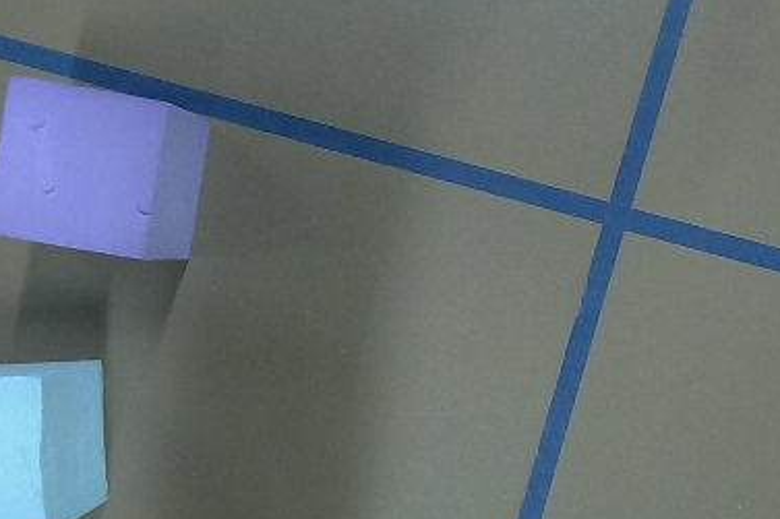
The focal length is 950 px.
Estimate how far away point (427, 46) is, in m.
0.413
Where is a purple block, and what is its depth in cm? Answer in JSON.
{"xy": [100, 168], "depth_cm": 35.7}
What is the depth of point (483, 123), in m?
0.414
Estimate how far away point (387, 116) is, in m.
0.414
